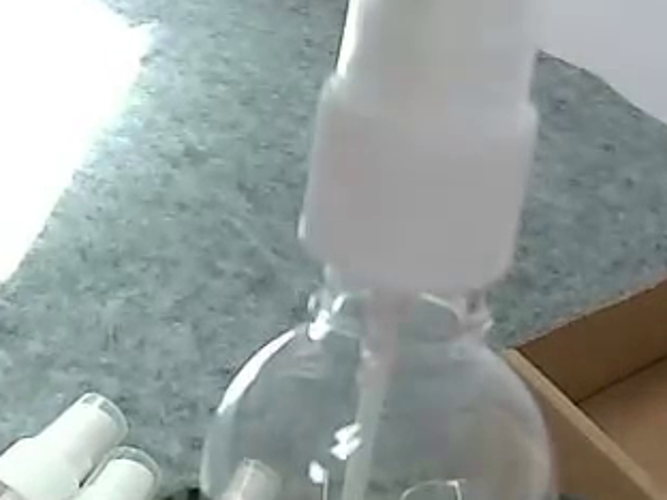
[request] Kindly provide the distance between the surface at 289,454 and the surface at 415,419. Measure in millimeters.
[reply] 15 millimetres
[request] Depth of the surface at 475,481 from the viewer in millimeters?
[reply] 111 millimetres
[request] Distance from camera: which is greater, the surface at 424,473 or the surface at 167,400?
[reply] the surface at 167,400
